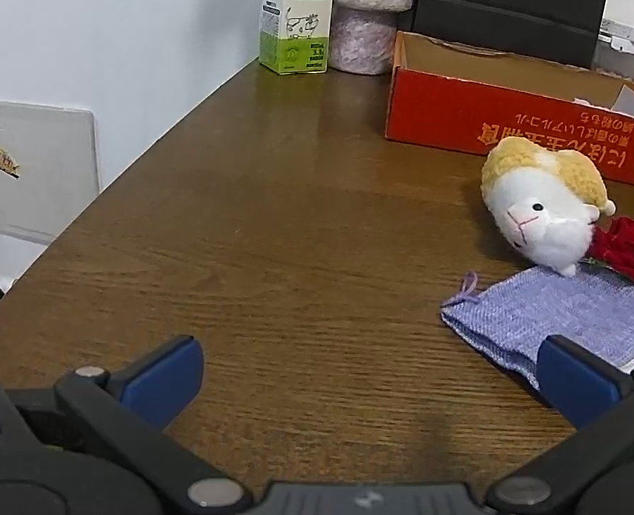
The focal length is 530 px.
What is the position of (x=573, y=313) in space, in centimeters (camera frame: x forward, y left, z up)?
(27.4, -14.5, -3.5)

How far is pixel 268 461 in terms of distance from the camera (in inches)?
7.76

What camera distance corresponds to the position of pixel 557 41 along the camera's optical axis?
23.89 inches

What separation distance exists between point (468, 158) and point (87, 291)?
13.74 inches

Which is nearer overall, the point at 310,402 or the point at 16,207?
the point at 310,402

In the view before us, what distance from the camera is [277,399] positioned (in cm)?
22.4

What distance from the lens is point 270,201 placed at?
0.37 meters

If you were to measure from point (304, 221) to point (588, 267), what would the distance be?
0.20 m

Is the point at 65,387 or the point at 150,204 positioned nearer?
the point at 65,387

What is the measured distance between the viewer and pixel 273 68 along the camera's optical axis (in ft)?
2.15

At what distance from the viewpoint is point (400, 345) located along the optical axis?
258 mm

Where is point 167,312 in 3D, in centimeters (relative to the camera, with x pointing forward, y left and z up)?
(26.4, 7.7, -2.9)

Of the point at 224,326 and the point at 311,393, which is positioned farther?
the point at 224,326

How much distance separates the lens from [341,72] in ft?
2.24

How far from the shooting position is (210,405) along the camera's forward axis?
21.8 cm

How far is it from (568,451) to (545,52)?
0.68 meters

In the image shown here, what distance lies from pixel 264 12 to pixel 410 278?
49.1 centimetres

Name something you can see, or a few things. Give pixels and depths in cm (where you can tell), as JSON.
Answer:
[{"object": "open red cardboard box", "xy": [521, 124]}, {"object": "white-and-yellow plush hamster", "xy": [541, 208], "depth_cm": 29.6}, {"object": "red fabric rose", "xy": [628, 249], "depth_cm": 29.6}, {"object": "brown wooden table", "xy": [260, 246], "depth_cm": 32.1}, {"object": "flat lilac knitted pouch", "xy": [567, 311], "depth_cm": 27.5}]
